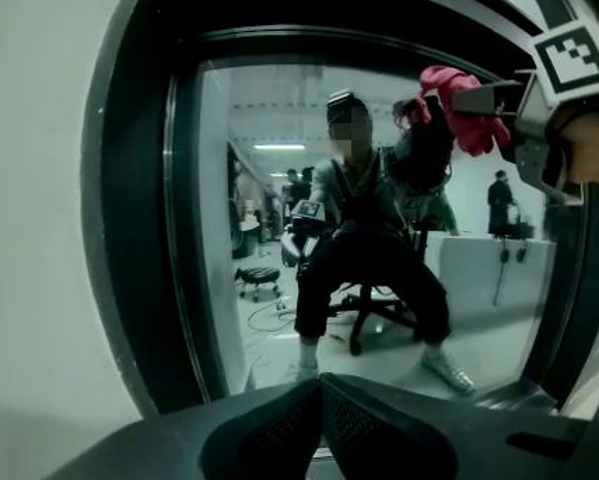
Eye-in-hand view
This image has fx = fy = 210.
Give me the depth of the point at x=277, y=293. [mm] 1767 mm
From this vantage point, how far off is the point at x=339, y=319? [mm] 1237 mm
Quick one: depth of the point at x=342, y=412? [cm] 7.0 cm
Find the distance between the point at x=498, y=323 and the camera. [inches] 37.1 in
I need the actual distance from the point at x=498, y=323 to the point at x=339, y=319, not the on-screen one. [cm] 108.0 cm
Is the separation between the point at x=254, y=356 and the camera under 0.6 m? nope
